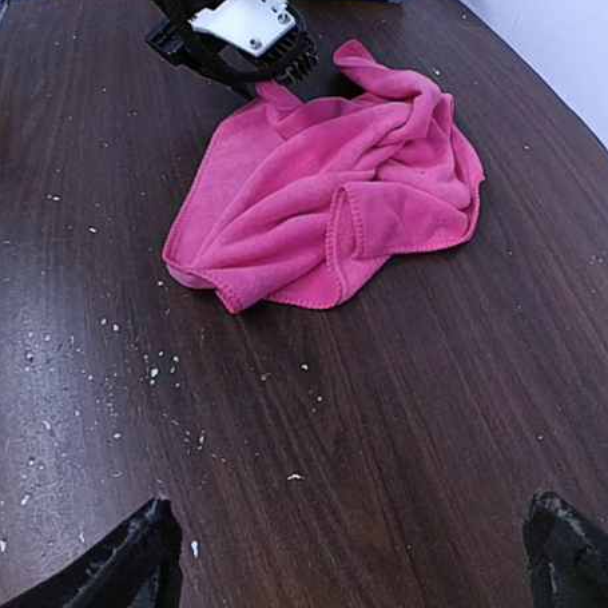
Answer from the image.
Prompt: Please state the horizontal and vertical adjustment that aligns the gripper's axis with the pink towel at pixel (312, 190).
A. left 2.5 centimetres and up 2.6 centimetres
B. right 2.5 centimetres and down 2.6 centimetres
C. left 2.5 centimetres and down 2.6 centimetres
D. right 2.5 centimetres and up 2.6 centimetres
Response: A. left 2.5 centimetres and up 2.6 centimetres

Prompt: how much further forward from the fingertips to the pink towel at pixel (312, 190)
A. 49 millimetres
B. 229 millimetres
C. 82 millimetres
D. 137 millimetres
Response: B. 229 millimetres

